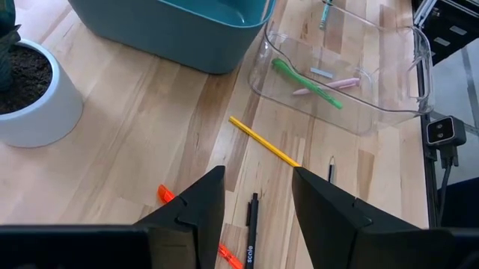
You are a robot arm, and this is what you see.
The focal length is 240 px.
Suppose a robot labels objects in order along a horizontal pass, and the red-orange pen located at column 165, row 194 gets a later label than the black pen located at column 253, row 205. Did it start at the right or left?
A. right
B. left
A
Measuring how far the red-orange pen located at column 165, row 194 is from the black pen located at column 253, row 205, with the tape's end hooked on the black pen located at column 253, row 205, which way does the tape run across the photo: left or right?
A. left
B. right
A
